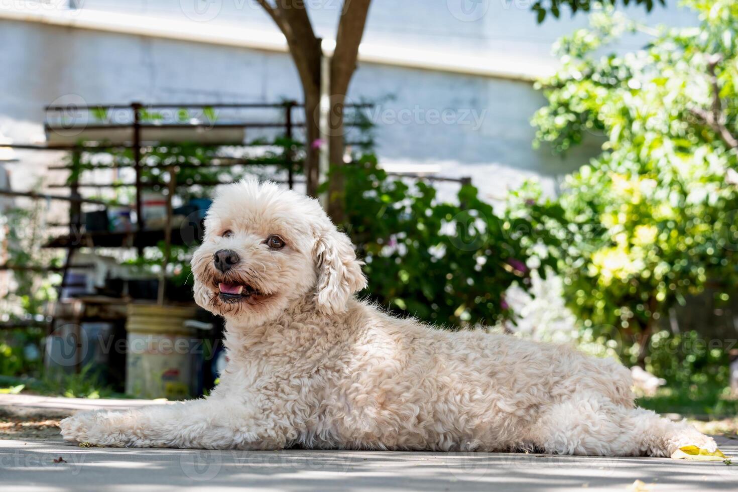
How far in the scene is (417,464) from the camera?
278cm

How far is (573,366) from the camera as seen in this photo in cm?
349

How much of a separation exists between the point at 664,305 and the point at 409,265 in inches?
253

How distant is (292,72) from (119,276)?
4.95m

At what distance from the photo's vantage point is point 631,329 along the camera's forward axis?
38.0 ft

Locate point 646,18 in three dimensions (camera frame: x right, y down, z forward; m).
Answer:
(4.57, -3.74, 13.08)

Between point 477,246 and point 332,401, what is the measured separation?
3.68 meters

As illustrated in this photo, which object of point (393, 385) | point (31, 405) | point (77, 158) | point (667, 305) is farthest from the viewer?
point (667, 305)

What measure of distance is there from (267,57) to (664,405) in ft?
24.1

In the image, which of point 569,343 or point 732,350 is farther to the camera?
point 732,350

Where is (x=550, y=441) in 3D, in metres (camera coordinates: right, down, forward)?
(0.76, 0.81, 3.33)

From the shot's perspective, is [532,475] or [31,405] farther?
[31,405]

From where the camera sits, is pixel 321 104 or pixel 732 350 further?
pixel 732 350

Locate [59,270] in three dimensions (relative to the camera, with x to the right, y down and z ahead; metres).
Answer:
(-3.50, 0.28, 9.01)

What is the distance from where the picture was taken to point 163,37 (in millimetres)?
11641

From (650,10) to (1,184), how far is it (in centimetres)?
808

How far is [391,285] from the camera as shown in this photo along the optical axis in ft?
20.6

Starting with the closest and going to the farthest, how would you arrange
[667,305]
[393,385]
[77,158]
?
1. [393,385]
2. [77,158]
3. [667,305]

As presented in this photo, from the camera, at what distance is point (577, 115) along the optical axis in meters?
12.0

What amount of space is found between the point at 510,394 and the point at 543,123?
369 inches

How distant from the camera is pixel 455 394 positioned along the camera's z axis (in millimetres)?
3316

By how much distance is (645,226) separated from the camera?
10.4 m

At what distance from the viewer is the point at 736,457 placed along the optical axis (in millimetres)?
3424
